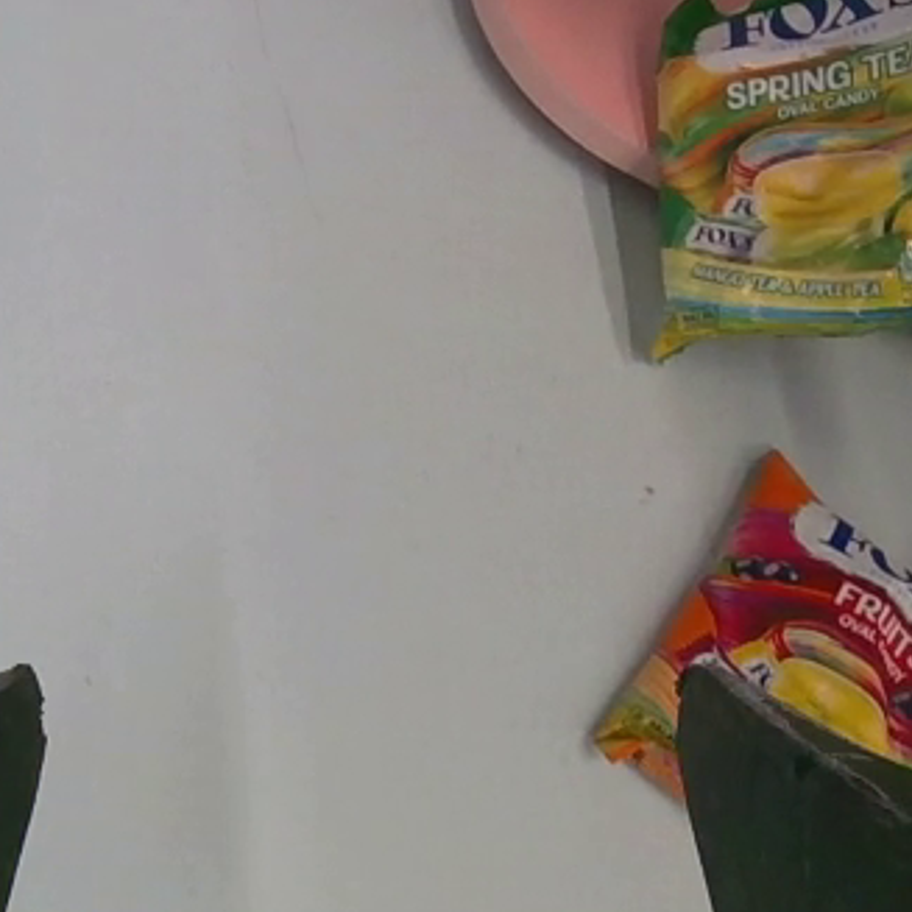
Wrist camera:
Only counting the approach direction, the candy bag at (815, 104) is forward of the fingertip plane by 0.306 metres.
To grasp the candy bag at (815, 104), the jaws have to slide right.
